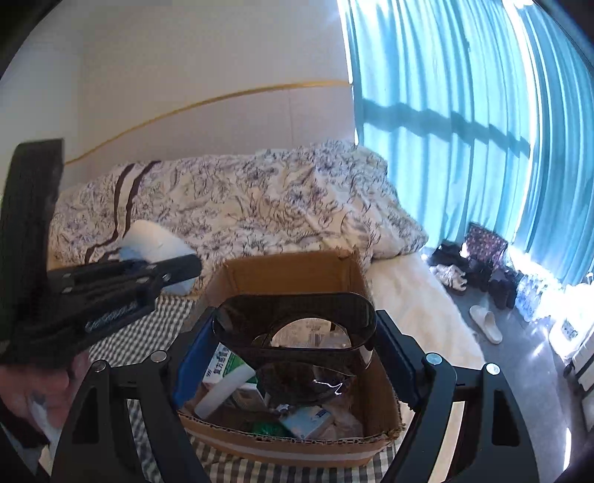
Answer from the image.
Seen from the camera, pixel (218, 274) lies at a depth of 0.346 m.
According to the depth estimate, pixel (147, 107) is 0.997 m from the camera.
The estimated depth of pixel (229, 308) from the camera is 0.104 m.
